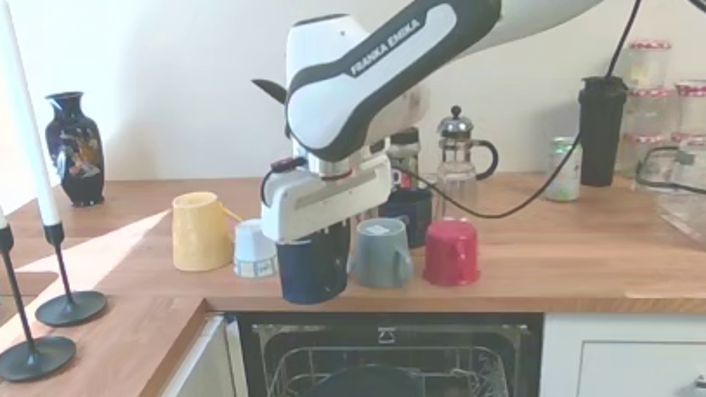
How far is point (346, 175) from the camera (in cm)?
86.1
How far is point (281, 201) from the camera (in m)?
0.824
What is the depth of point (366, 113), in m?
0.666
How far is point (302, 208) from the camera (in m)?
0.849
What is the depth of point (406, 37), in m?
0.615
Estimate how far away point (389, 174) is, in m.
0.928
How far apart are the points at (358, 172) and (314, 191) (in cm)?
7.5
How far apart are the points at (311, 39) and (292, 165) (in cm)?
14.9
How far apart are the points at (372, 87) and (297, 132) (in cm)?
10.1
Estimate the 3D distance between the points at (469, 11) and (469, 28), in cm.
1.4
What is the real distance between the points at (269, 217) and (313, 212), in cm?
5.7
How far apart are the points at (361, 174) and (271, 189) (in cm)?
13.9
